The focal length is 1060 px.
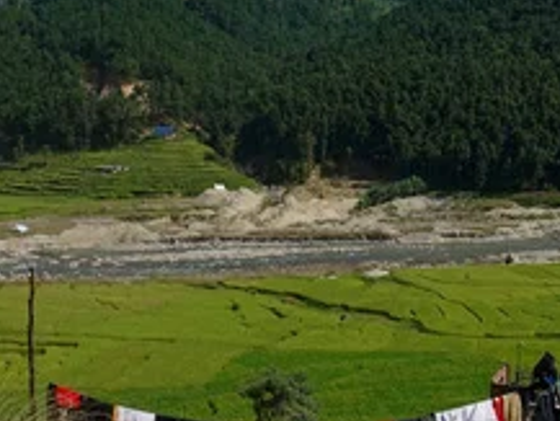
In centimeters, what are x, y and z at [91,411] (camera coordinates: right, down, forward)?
(-353, 380, 2118)

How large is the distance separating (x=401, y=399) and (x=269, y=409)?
5198 mm

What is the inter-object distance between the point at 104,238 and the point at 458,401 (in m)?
49.7

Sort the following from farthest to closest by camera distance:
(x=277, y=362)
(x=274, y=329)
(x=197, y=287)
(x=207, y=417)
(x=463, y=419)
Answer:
1. (x=197, y=287)
2. (x=274, y=329)
3. (x=277, y=362)
4. (x=207, y=417)
5. (x=463, y=419)

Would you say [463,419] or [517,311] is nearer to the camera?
[463,419]

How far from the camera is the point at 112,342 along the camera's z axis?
44118mm

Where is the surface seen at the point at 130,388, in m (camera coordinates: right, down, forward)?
(-4.91, 5.90, 36.94)

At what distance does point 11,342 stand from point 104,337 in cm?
358

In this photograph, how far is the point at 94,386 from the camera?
3730 cm

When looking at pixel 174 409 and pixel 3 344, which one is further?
pixel 3 344

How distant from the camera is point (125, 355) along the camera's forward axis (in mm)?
41703

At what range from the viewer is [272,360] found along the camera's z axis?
131 feet

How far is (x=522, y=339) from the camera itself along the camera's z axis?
42.4m

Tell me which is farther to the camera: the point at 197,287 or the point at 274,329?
the point at 197,287

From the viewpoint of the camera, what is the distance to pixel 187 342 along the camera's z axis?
1732 inches

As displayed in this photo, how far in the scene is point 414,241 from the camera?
76222 millimetres

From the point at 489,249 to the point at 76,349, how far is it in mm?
36698

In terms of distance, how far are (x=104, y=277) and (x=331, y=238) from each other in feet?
68.1

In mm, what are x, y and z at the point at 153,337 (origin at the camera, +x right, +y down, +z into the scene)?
(-5094, 5143, 45140)

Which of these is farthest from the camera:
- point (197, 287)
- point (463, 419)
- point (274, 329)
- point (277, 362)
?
point (197, 287)

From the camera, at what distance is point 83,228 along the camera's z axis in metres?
80.6

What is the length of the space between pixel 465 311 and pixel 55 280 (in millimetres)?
25680

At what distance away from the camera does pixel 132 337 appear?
45107mm
